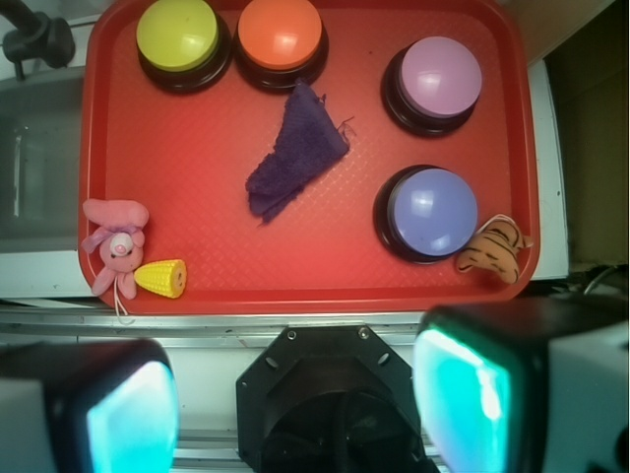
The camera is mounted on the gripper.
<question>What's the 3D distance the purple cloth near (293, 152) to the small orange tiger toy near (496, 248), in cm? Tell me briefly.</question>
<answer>About 19.0 centimetres, straight-line.</answer>
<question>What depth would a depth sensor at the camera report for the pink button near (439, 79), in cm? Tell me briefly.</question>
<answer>26.2 centimetres or so.</answer>
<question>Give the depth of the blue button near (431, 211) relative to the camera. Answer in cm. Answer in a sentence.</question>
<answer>It's roughly 25.9 centimetres from the lens.</answer>
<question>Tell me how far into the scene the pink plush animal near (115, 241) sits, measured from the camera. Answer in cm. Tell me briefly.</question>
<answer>26.6 centimetres or so.</answer>
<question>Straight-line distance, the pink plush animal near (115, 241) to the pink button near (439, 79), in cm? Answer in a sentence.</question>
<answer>It comes to 30.2 centimetres.</answer>
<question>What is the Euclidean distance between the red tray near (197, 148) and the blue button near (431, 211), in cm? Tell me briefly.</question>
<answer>20.9 centimetres</answer>
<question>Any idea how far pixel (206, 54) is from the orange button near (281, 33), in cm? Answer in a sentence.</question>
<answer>It comes to 6.7 centimetres.</answer>
